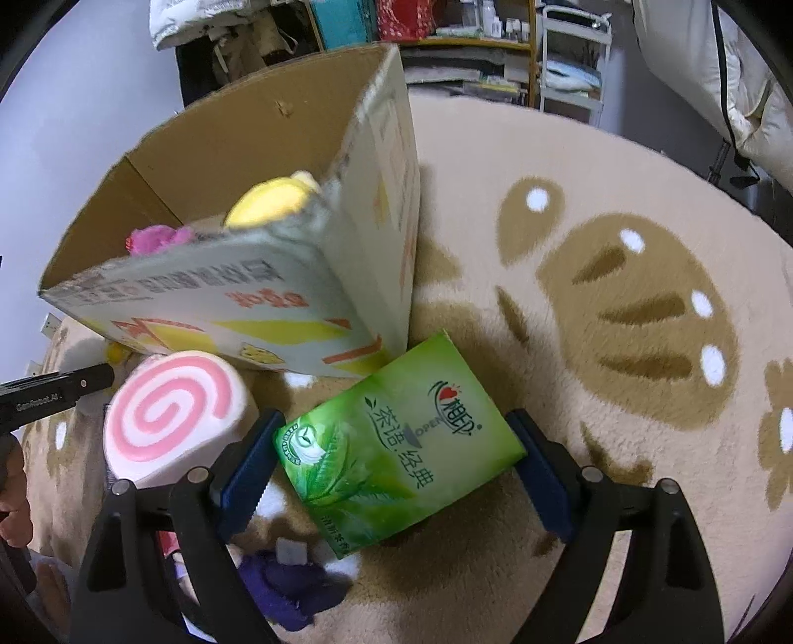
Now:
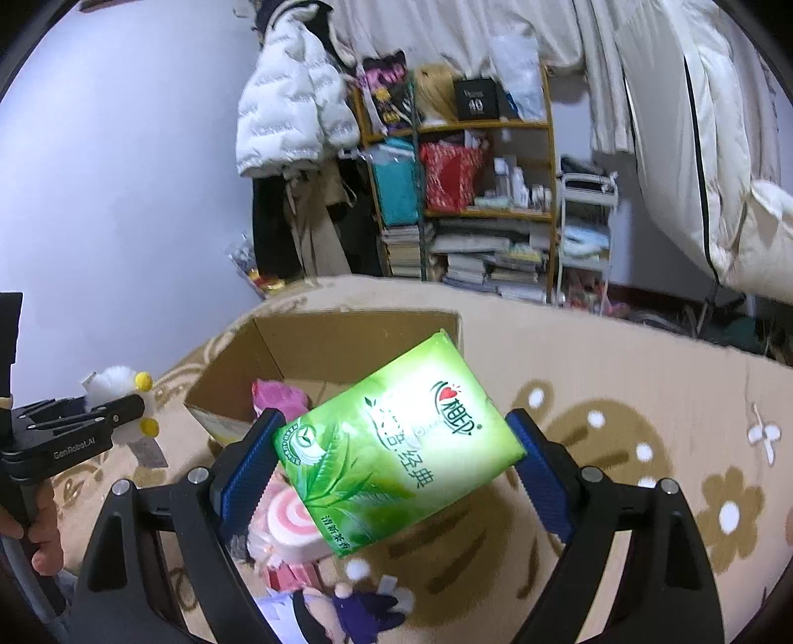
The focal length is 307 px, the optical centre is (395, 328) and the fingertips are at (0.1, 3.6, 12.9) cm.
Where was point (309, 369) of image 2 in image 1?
[206, 199]
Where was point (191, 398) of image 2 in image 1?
[46, 280]
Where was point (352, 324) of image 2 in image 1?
[236, 105]
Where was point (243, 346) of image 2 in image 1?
[112, 193]
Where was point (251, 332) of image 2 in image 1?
[123, 173]
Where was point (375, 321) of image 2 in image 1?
[264, 92]
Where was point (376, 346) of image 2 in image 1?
[276, 130]
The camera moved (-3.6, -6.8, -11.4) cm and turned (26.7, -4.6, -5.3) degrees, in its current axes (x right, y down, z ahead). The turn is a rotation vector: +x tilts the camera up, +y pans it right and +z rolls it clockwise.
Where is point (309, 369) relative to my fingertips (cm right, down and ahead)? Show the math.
In image 1: (206, 199)
Lens distortion: too large to triangulate
Depth by eye ≈ 37.2 cm
Right of the camera ≈ -10.8 cm
Down from the camera ≈ 5.1 cm
Offset = (right, down, depth) − fingertips = (-10.8, 5.1, 37.2) − (0.1, 3.6, 12.9) = (-10.9, 1.5, 24.3) cm
Between the fingers? no
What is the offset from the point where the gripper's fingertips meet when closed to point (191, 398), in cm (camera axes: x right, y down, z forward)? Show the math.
In image 1: (46, 280)
Lens distortion: too large to triangulate
Depth by eye ≈ 24.3 cm
Right of the camera ≈ -19.7 cm
Down from the camera ≈ 6.7 cm
Offset = (right, down, depth) − fingertips = (-19.7, 6.7, 24.3) − (0.1, 3.6, 12.9) = (-19.8, 3.1, 11.4) cm
Between the fingers? no
